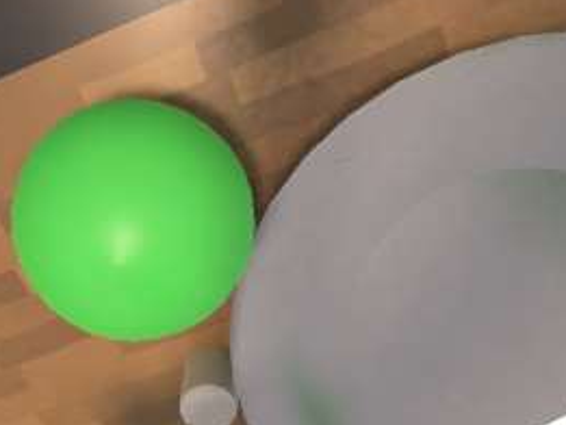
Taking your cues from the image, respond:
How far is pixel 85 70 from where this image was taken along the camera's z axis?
0.17 meters

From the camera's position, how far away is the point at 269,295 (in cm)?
17.9

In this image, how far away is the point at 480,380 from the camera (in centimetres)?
20.5

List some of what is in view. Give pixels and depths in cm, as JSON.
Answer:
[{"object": "ball", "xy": [133, 220], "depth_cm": 12.8}, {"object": "plate", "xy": [532, 291], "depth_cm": 19.6}, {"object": "cylinder", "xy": [209, 391], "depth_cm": 17.8}]

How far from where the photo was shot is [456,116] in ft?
0.55

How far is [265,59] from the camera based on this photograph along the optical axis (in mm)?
174
